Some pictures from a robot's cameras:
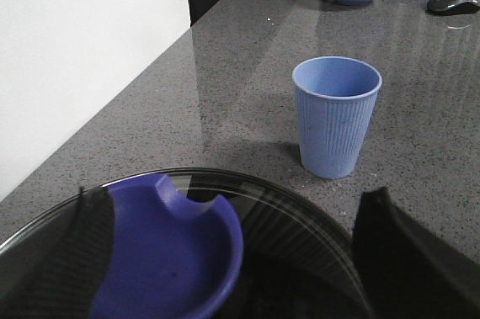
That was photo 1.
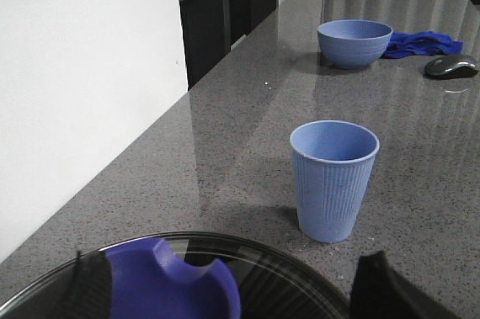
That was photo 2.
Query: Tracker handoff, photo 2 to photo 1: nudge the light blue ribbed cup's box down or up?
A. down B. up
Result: B
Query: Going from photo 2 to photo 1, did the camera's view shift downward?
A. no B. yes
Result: B
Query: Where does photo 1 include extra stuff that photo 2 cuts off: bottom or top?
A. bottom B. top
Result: A
